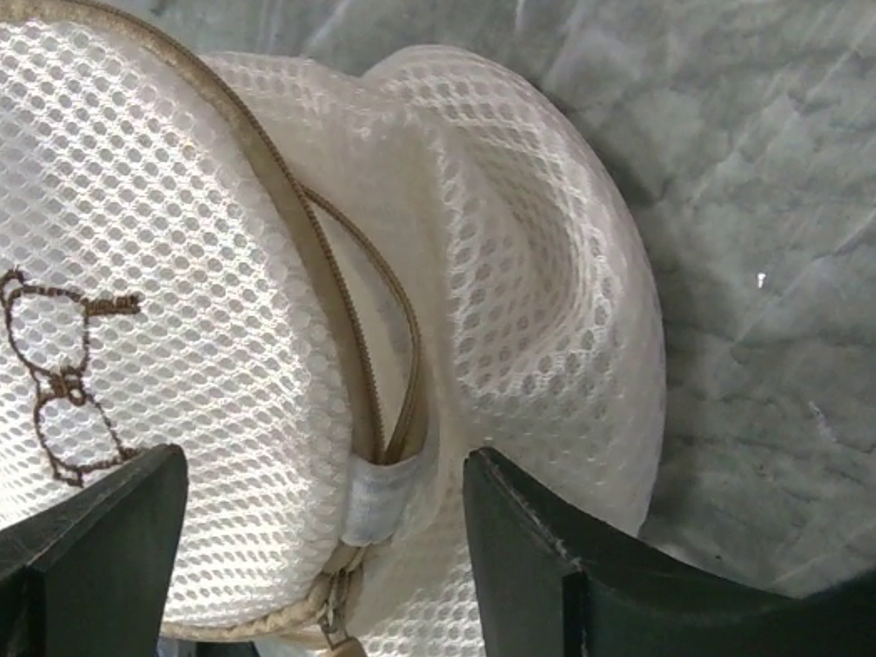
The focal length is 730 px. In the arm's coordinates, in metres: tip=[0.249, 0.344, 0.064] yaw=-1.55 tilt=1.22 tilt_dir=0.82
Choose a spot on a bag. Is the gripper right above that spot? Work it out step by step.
Bag: at (268, 261)
Going straight down, the gripper lands at: (324, 462)
Gap right in the picture ≈ -0.002 m
Gap up in the picture ≈ 0.041 m
Picture right, in the arm's axes = (cos(yaw), sin(yaw)) = (cos(-1.55), sin(-1.55)) = (0.021, -1.000)
Picture up, in the arm's axes = (-sin(yaw), cos(yaw)) = (1.000, 0.021)
Move = gap right * picture right + gap up * picture up = -0.002 * (0.021, -1.000) + 0.041 * (1.000, 0.021) = (0.041, 0.003) m
Goal = tip + move = (0.249, 0.344) + (0.041, 0.003) = (0.290, 0.347) m
Length of the move = sqrt(0.041^2 + 0.003^2) = 0.041 m
Lined up (within 0.02 m)? 0.041 >= 0.02, so no
